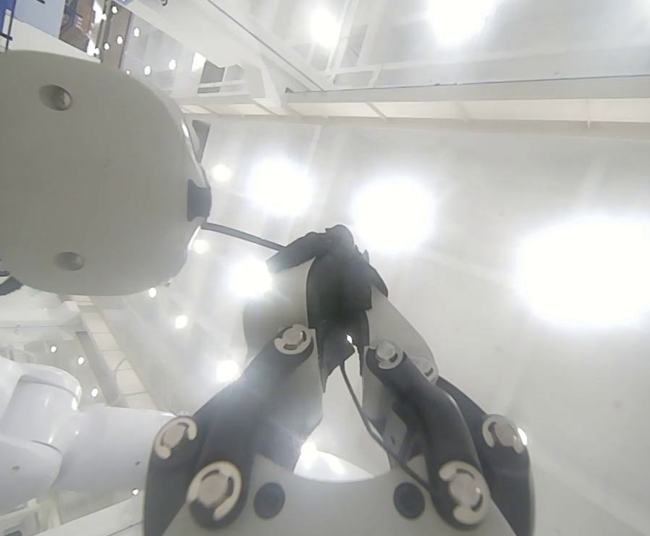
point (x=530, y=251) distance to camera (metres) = 4.02
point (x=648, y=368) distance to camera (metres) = 3.61
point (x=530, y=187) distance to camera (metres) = 3.98
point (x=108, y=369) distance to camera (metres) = 6.54
